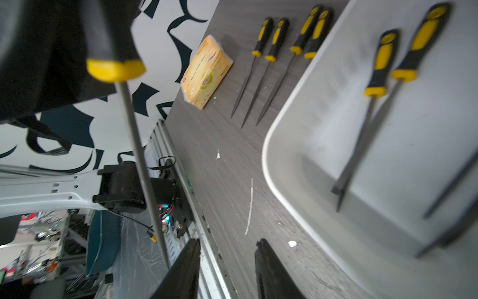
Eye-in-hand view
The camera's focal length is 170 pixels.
(1) What's the image-vertical offset of the storage box seen at (292, 106) from the gripper's line in the wrist camera in m?
Solution: 0.051 up
(2) In image terms, is the storage box seen at (292, 106) left of the end effector? Yes or no?
Solution: No
(3) camera to the storage box seen at (292, 106) distance pls
I need it in m. Just the number.
Solution: 0.166
